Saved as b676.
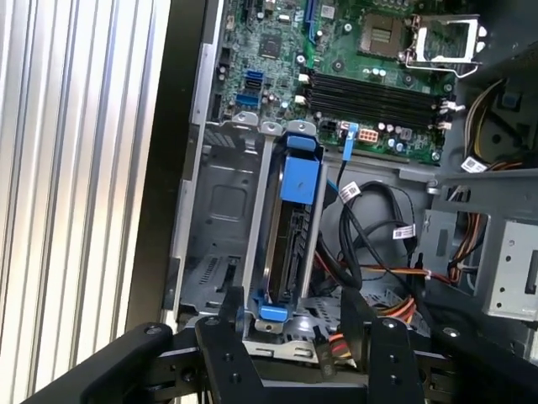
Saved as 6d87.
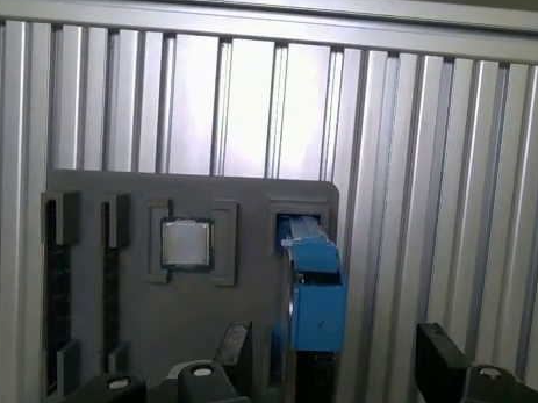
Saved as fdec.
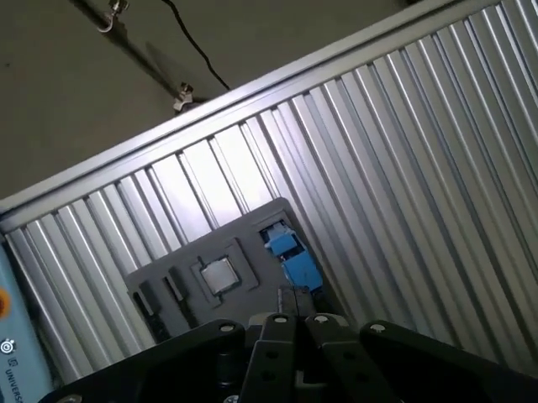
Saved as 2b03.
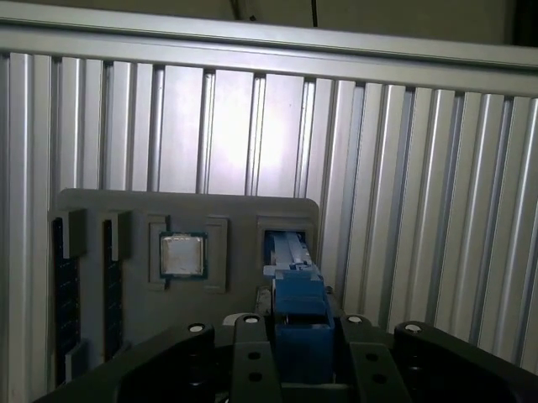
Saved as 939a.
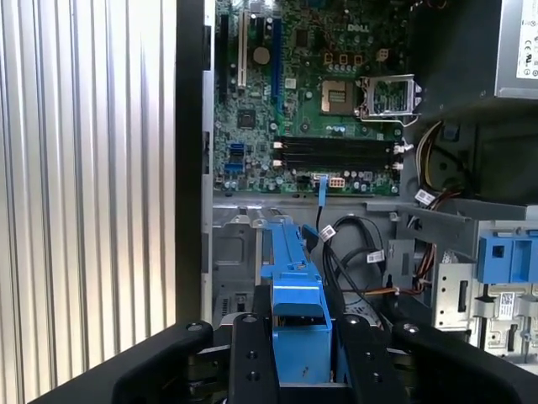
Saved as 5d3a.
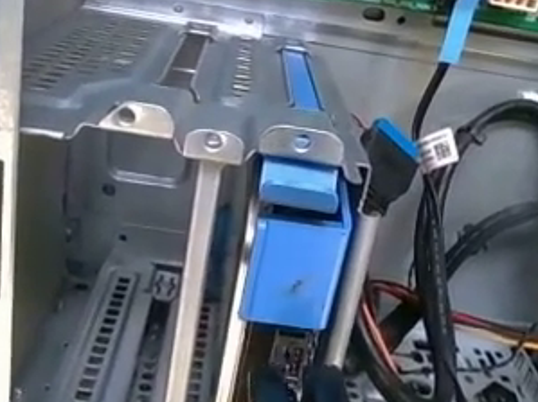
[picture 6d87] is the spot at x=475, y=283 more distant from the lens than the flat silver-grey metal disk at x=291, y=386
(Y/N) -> Y.
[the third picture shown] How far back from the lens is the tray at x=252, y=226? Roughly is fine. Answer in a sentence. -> The depth is 0.37m.
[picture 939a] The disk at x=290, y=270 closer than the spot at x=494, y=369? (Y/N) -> N.
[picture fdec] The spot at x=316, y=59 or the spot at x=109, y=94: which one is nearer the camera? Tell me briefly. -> The spot at x=316, y=59, it seems.
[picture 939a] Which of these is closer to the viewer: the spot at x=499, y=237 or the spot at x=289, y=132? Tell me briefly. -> Looks like the spot at x=499, y=237.
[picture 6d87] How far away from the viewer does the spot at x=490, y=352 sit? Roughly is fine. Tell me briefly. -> Roughly 0.33m.
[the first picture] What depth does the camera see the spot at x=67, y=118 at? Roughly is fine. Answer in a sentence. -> The depth is 0.35m.
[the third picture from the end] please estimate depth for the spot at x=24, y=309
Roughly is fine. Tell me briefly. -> About 0.27m from the camera.
